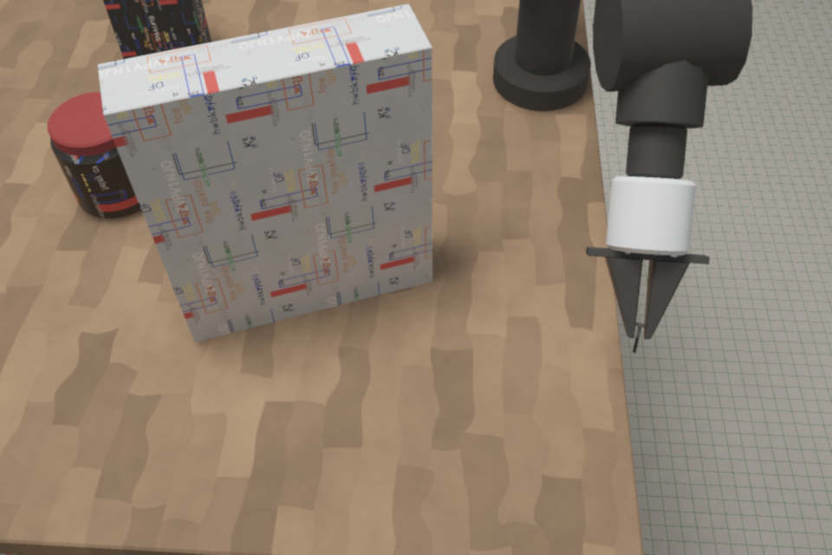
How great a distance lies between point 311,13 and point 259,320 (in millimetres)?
494

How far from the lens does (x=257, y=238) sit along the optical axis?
68.3cm

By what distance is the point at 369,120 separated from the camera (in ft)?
2.046

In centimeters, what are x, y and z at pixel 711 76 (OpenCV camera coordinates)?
(21.7, -14.7, 60.9)

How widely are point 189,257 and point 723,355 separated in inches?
53.45

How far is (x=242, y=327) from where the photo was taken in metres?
0.765

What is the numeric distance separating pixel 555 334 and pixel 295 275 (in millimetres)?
242

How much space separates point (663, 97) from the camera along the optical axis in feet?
1.958

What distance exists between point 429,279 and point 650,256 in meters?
0.234

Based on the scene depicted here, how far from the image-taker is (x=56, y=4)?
1.100 metres

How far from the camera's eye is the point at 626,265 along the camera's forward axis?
0.631 meters

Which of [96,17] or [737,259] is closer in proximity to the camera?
[96,17]

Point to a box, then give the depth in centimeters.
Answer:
(282, 166), 63.1 centimeters

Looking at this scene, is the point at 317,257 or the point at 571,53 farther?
the point at 571,53

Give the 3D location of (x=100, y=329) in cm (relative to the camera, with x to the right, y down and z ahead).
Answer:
(-29.3, 4.8, 77.2)

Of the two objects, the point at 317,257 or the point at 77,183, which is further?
the point at 77,183

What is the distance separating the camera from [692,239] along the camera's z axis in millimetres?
1936

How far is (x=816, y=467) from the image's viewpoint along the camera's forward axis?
1.578 metres
